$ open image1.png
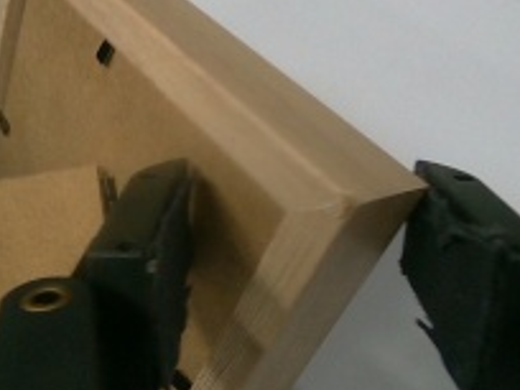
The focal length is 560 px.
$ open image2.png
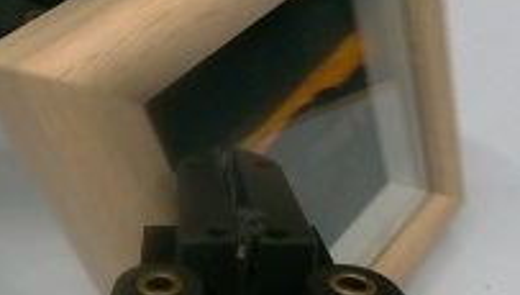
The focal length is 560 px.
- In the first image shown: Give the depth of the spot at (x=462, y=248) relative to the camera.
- ~0.079 m.
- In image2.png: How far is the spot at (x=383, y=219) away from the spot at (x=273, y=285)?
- ~0.116 m.
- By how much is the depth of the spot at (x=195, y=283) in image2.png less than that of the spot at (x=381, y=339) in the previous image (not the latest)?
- 0.104 m.
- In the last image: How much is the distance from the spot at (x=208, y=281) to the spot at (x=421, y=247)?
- ~0.120 m.
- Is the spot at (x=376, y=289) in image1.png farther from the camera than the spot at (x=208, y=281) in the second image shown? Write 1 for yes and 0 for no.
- 1
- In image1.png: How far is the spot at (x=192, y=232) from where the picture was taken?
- ~0.092 m.
